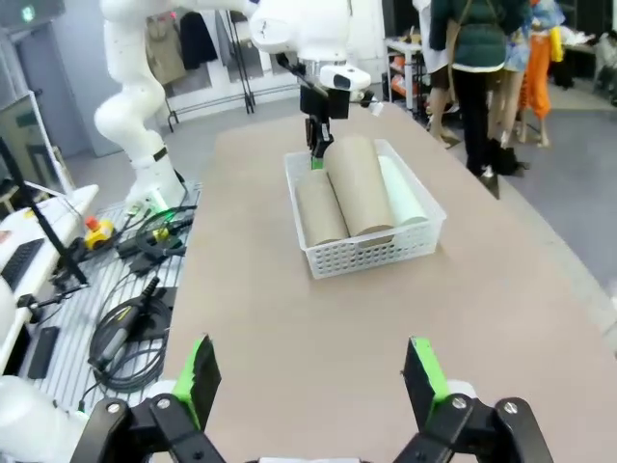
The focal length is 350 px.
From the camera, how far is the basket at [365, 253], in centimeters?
about 49.1 centimeters
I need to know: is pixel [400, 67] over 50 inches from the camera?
yes
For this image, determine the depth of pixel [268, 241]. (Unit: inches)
about 23.8 inches
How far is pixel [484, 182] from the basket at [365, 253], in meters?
about 1.957 meters
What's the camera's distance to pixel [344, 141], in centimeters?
about 50.9 centimeters
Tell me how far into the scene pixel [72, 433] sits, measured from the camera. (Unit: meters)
about 0.364 meters
